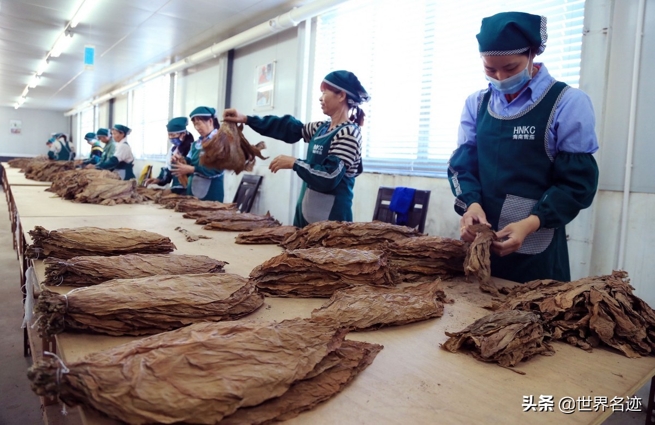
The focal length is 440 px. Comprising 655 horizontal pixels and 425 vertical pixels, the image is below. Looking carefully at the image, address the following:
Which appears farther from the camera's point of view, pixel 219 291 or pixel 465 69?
pixel 465 69

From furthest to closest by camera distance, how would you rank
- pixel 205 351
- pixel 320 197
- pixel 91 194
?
pixel 91 194 > pixel 320 197 > pixel 205 351

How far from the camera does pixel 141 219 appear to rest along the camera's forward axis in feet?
9.15

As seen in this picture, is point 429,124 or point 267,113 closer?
point 429,124

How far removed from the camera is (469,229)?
5.47 feet

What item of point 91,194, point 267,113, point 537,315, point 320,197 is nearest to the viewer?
point 537,315

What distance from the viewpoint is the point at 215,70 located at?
308 inches

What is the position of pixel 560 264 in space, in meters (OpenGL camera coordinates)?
(0.97, -0.22, -1.83)

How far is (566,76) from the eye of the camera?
3023 mm

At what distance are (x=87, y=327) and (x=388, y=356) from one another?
2.15ft

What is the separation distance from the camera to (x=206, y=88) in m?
8.17

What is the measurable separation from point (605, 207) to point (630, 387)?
7.25ft

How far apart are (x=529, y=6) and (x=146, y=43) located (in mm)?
6894

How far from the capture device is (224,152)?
2518 mm

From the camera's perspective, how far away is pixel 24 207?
3049 millimetres

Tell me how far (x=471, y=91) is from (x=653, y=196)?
5.23 feet

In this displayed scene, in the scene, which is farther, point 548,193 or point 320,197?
point 320,197

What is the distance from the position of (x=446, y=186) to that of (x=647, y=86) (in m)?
1.58

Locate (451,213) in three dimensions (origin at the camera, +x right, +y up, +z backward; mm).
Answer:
(1053, -5, -3742)

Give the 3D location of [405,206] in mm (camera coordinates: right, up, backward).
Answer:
(576, 44, -3234)

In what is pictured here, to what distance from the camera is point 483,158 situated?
6.30 feet

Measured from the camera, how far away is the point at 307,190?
2.76 metres

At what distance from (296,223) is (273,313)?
1729 mm
